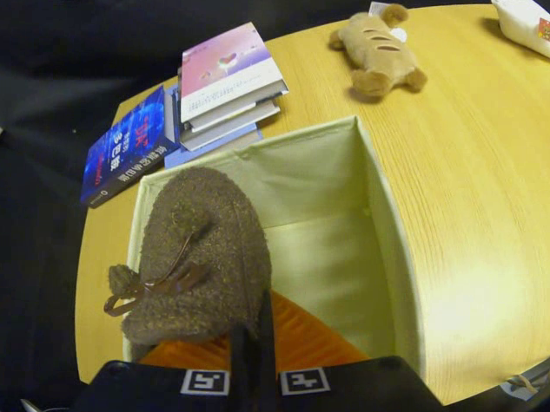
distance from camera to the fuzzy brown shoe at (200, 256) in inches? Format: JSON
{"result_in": 5.2}

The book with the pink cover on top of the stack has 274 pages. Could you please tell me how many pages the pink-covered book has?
274 pages

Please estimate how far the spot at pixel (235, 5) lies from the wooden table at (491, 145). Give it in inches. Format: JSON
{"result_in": 24.2}

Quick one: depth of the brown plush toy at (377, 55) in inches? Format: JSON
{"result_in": 13.7}

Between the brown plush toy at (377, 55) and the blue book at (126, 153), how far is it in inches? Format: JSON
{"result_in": 17.8}

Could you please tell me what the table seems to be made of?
The table seems to be made of light-coloured wood.

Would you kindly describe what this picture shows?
A gripper is holding a fuzzy brown slipper with a bow over an open, pale fabric-lined box on a light wooden table, with some books and a brown plush toy nearby.

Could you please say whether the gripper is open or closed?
The gripper appears to be partly open, with the brown slipper at its fingers.

